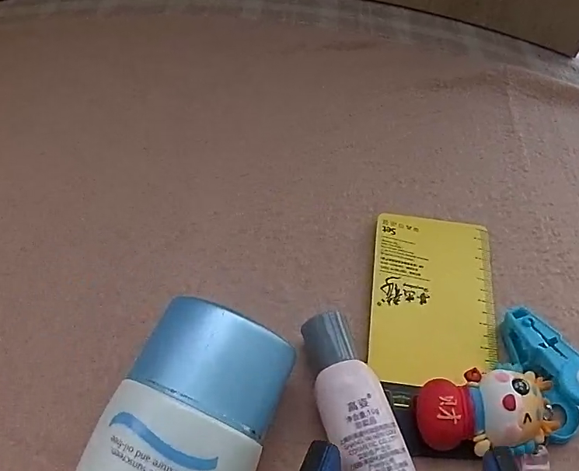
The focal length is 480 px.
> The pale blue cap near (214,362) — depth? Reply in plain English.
From the look of it, the pale blue cap near (214,362) is 124 millimeters from the camera.
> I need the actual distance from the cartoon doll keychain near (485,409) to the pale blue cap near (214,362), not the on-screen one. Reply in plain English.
The straight-line distance between the cartoon doll keychain near (485,409) and the pale blue cap near (214,362) is 83 millimeters.
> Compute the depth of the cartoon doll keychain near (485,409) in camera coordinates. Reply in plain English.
The z-distance from the camera to the cartoon doll keychain near (485,409) is 131 millimeters.
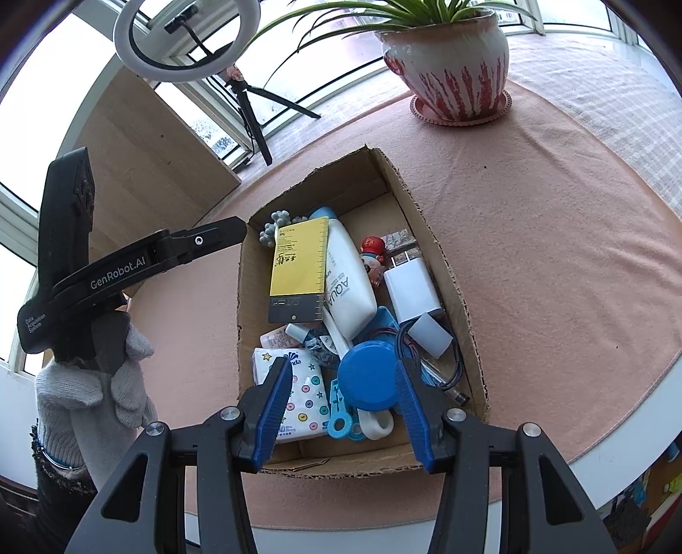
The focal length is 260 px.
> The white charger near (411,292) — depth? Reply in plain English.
From the look of it, the white charger near (411,292) is 187 millimeters from the camera.
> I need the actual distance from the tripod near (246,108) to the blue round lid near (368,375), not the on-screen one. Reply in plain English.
The straight-line distance between the tripod near (246,108) and the blue round lid near (368,375) is 478 millimeters.
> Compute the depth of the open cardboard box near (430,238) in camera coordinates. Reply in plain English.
The z-distance from the camera to the open cardboard box near (430,238) is 163 millimeters.
